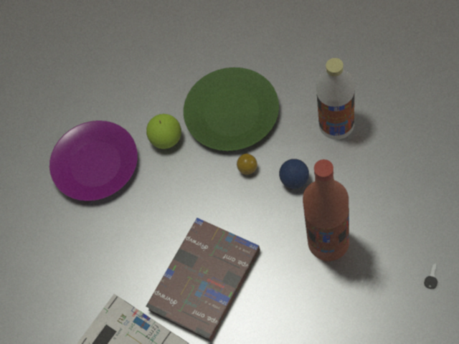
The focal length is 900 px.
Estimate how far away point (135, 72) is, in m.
1.857
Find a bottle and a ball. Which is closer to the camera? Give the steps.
Bottle: at (326, 214), depth: about 144.7 cm
Ball: at (247, 164), depth: about 168.7 cm
Comparison: 144.7 < 168.7
Answer: bottle
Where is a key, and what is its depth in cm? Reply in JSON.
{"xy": [431, 279], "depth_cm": 157.9}
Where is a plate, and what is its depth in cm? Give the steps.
Location: (93, 160)
Edge pixels: (49, 160), (136, 160)
Apparent span = 136 - 49 = 87 px
Real span: about 17.4 cm
Depth = focal length * real span / apparent span = 900 * 17.4 / 87 = 180.0 cm
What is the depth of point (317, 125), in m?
1.748
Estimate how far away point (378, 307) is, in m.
1.571
